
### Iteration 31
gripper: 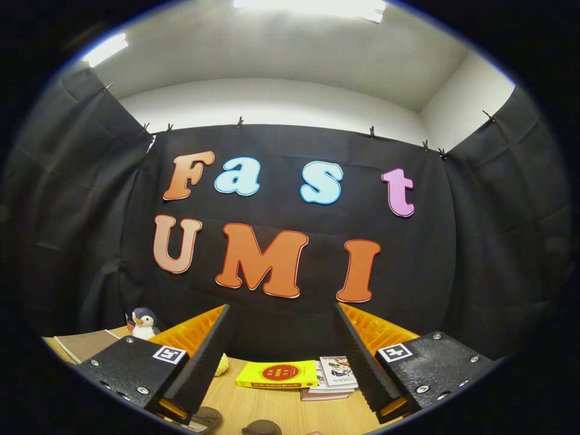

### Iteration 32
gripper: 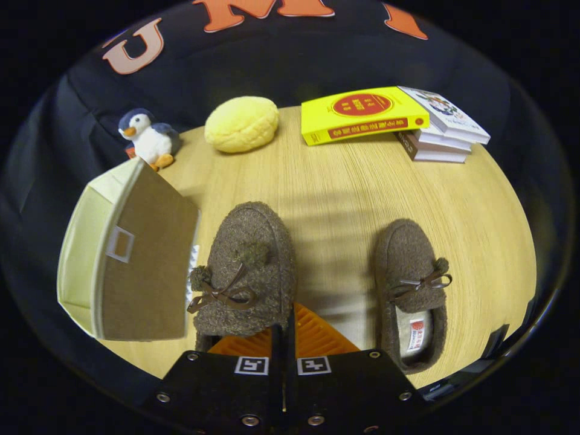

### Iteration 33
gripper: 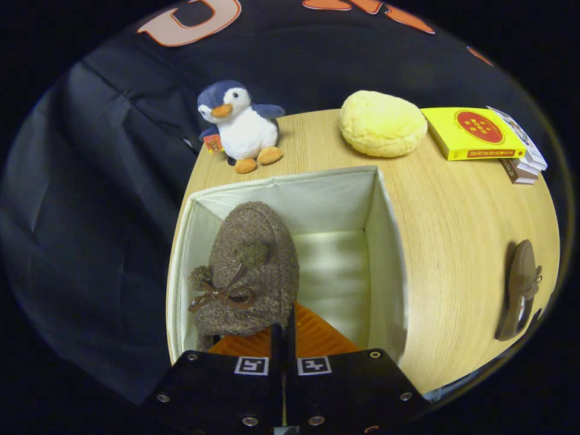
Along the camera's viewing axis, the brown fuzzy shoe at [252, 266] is 0.128 m out.
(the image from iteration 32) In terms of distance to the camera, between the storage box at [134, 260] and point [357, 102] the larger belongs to point [357, 102].
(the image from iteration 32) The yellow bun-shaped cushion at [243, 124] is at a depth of 0.345 m.
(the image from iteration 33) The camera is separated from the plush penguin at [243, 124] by 0.341 m.
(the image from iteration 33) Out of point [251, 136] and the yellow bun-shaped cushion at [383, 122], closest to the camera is the yellow bun-shaped cushion at [383, 122].
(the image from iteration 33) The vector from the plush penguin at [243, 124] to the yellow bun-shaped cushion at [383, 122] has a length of 0.257 m.
